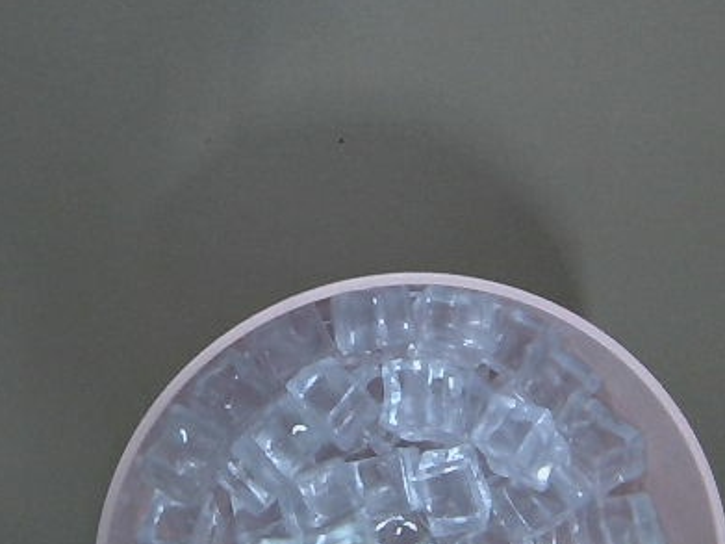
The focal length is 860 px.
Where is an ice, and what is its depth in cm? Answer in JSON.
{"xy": [518, 437], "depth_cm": 28.6}
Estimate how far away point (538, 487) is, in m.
0.287
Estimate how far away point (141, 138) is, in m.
0.352
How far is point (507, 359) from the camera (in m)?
0.288
